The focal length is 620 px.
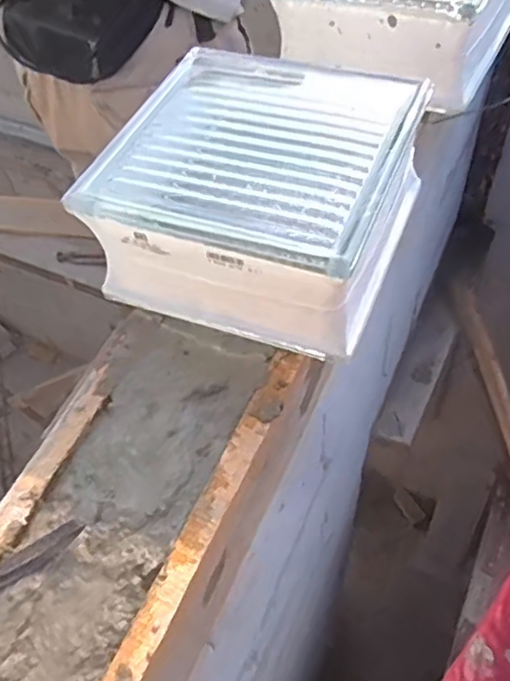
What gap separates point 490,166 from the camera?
172.2cm

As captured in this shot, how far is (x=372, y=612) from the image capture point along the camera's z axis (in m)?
2.569

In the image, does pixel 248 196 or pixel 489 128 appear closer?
pixel 248 196

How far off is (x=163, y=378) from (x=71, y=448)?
74mm

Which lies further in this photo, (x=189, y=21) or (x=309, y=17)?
(x=189, y=21)

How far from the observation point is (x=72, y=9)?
76.6cm

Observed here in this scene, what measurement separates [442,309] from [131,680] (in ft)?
4.536

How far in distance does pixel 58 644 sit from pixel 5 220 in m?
2.141

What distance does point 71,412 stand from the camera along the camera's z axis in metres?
0.413

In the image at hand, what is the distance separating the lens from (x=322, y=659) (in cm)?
241.8

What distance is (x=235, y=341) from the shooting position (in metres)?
0.437

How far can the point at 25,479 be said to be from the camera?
389 mm

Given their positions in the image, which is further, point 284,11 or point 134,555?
point 284,11

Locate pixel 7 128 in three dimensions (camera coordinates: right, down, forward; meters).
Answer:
(-0.989, -0.845, 2.536)

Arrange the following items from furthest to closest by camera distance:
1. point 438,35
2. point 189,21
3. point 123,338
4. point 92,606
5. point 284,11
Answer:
point 189,21 → point 284,11 → point 438,35 → point 123,338 → point 92,606

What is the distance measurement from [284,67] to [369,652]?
255.1 cm

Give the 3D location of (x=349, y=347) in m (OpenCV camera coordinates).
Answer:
(0.061, 0.005, 0.400)

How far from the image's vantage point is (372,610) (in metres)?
2.573

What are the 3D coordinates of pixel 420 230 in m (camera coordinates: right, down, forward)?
(0.395, -0.262, 1.481)

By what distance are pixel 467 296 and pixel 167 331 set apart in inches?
51.76

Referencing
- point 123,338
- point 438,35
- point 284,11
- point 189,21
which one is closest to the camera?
point 123,338

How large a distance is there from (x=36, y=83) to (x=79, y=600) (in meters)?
0.816

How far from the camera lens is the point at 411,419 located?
1488mm
